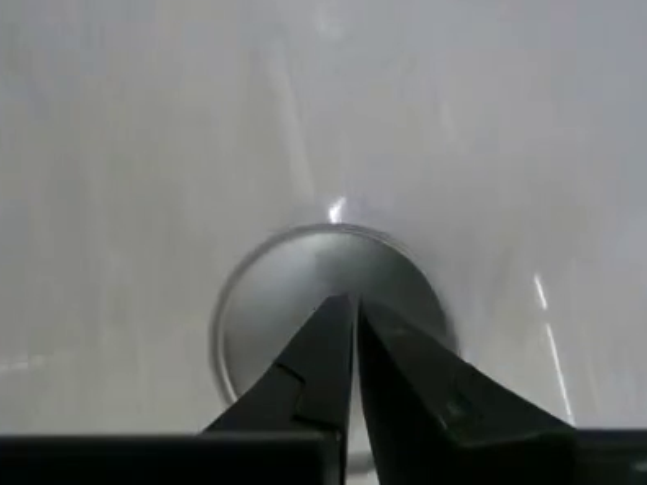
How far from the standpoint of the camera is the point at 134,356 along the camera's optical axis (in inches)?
10.37

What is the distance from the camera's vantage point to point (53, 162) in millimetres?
272

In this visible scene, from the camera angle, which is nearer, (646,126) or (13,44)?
(646,126)

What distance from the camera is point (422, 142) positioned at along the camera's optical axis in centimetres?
24.0

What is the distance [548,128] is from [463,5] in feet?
0.22

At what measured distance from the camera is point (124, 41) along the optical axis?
0.869ft

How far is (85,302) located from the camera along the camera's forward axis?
268mm

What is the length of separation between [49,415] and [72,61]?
0.18 meters

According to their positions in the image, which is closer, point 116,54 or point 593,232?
point 593,232

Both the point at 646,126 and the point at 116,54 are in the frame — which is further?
the point at 116,54

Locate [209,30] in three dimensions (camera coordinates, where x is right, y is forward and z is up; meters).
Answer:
(-0.055, 0.257, 0.103)

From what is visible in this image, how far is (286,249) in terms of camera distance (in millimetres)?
248

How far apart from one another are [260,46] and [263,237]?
9.1 cm

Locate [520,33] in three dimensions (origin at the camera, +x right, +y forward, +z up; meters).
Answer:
(0.086, 0.233, 0.091)

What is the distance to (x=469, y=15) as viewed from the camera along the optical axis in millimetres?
236

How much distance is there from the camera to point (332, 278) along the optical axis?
243 millimetres

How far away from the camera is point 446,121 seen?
0.24 m

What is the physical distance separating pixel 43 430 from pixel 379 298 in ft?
0.62

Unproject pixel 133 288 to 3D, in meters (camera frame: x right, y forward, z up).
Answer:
(-0.095, 0.264, -0.023)

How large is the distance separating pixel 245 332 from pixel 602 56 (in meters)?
0.20
